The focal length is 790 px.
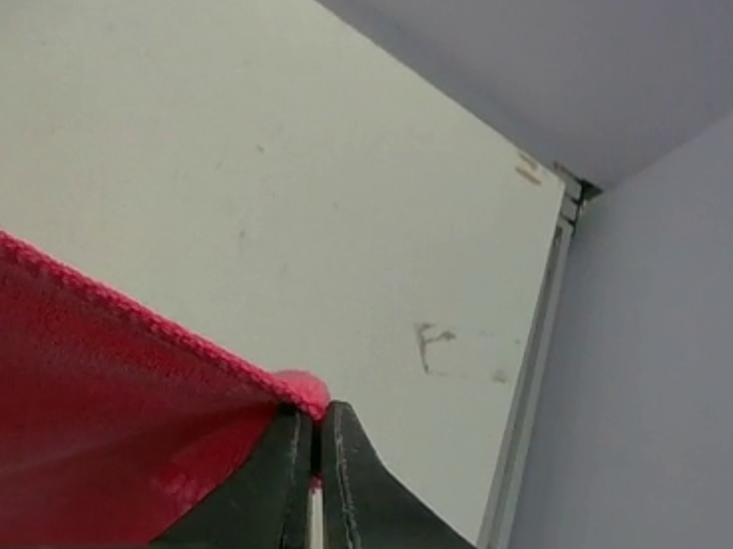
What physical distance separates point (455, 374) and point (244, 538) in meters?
0.572

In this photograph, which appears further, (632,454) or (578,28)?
(578,28)

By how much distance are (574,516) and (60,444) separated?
0.528m

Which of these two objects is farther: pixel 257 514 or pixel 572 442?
pixel 572 442

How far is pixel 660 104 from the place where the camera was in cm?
75.0

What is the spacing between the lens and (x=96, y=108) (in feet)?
1.869

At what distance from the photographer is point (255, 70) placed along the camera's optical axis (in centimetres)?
66.3

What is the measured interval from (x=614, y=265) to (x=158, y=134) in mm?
436

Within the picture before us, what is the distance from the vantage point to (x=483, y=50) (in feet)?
2.486

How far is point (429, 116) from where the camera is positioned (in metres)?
0.750

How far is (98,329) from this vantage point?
0.133m

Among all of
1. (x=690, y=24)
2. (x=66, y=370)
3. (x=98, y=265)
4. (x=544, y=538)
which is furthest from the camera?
(x=690, y=24)

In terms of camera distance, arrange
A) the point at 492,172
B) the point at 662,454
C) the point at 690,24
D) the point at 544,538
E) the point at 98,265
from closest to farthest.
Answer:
the point at 98,265 → the point at 662,454 → the point at 544,538 → the point at 690,24 → the point at 492,172

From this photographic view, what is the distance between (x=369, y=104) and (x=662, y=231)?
0.287 m

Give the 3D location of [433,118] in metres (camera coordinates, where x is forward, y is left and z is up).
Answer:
(0.751, -0.062, 0.146)

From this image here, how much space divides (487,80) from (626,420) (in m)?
0.356

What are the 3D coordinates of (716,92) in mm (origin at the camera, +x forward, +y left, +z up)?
(722, -311, 162)

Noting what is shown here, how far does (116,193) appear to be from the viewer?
21.69 inches

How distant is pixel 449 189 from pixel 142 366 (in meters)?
0.603

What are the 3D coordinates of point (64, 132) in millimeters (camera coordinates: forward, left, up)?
(549, 214, 101)

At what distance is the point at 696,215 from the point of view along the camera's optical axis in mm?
691

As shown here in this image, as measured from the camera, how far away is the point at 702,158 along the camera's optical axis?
28.80 inches
